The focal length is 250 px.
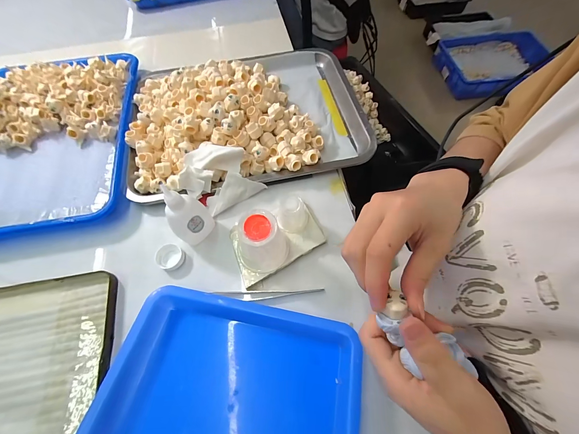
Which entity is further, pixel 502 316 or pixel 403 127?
pixel 403 127

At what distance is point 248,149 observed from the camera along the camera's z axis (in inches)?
13.65

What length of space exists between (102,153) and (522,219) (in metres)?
0.48

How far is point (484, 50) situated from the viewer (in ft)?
5.06

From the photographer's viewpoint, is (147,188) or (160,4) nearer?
(147,188)

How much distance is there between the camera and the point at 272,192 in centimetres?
34.1

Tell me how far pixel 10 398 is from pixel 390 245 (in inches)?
14.51

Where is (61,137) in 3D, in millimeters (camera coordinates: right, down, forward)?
(-346, -120, 384)

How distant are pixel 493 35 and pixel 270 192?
206.7cm

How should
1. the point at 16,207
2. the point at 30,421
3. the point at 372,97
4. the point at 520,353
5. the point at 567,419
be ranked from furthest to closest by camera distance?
the point at 372,97 → the point at 16,207 → the point at 30,421 → the point at 520,353 → the point at 567,419

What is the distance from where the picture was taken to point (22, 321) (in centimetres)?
26.7

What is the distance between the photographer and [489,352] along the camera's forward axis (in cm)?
19.5

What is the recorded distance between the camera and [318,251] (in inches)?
11.92

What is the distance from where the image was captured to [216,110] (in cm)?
32.0

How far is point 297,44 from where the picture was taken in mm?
867

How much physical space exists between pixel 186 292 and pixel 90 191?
0.21 metres

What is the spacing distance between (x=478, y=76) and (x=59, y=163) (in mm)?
1931

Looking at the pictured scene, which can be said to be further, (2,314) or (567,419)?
(2,314)

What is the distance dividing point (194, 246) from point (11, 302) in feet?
0.65

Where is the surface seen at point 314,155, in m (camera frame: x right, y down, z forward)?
(0.033, -0.080, 0.329)

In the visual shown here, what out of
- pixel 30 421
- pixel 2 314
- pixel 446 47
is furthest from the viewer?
pixel 446 47

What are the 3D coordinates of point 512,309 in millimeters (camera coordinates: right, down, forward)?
(147, 61, 167)

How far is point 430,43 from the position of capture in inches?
62.28
